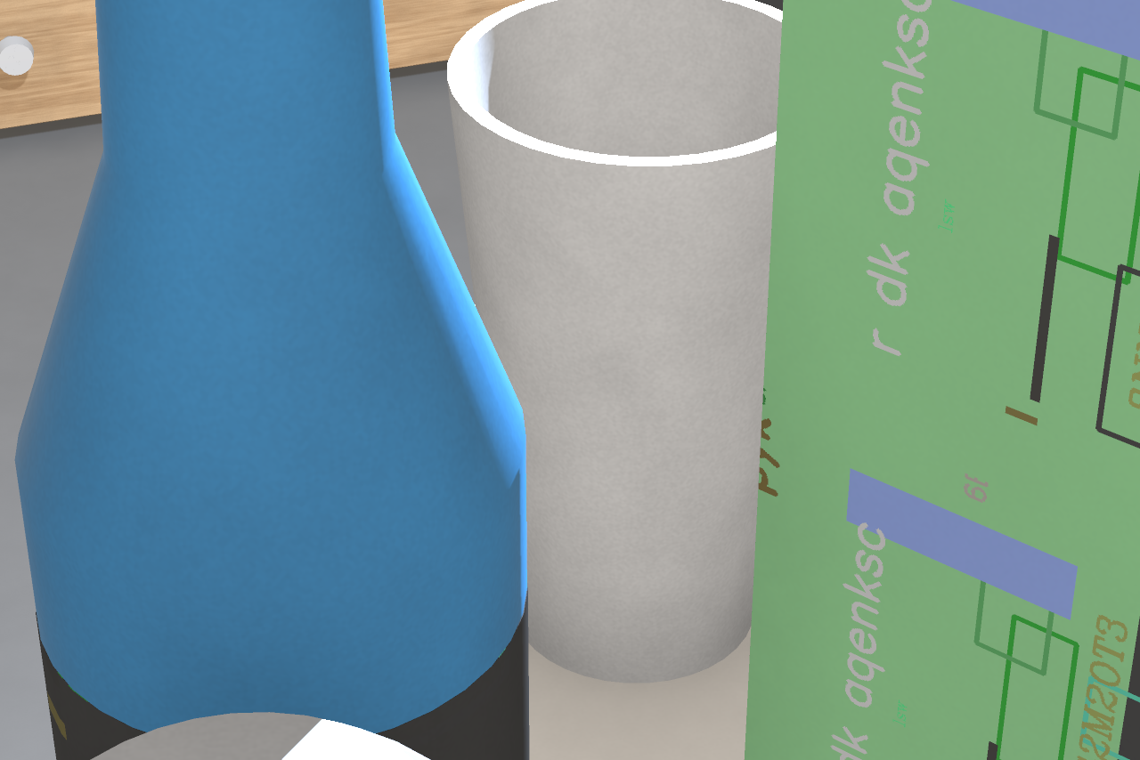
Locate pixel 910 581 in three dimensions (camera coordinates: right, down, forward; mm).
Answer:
(39, 23, 307)

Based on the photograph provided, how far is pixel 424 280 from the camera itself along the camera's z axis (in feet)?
0.968

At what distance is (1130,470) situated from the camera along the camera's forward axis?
28.0cm

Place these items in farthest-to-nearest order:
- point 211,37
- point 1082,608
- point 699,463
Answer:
point 699,463 → point 1082,608 → point 211,37

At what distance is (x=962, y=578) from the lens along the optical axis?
302mm

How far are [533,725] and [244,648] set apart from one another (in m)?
0.190

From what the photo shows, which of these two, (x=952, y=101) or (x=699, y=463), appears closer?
(x=952, y=101)

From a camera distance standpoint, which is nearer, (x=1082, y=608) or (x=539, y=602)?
(x=1082, y=608)

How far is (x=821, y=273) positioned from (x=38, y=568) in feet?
0.316

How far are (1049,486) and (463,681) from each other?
73 millimetres

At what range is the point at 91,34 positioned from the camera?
1888 mm

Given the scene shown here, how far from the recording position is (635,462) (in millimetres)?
456

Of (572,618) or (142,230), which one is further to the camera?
(572,618)

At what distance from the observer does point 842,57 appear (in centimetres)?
27.9

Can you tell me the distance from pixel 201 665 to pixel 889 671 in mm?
81

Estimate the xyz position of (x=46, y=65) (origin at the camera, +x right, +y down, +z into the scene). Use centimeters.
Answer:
(-37.0, -22.3, 189.0)

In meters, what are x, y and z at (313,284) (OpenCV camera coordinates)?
(-0.027, -0.010, 0.284)

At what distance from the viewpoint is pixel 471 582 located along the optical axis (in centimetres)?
30.6

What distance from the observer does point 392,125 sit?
29.2cm

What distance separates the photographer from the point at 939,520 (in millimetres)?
300

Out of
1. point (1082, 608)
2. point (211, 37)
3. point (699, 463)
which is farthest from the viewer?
point (699, 463)

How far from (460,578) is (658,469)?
0.156m

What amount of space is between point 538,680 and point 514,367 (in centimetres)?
6.7
